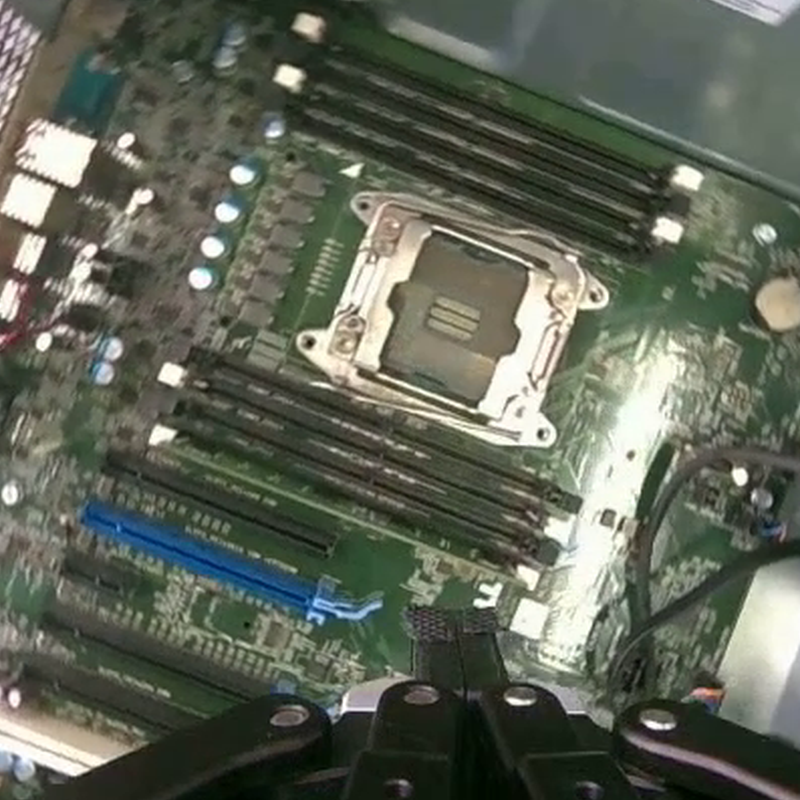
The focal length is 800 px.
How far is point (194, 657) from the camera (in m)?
0.30
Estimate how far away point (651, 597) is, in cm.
30.1
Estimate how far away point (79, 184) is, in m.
0.28
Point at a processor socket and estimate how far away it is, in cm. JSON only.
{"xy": [458, 311], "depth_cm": 29.9}
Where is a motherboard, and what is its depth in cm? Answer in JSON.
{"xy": [389, 337], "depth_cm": 29.8}
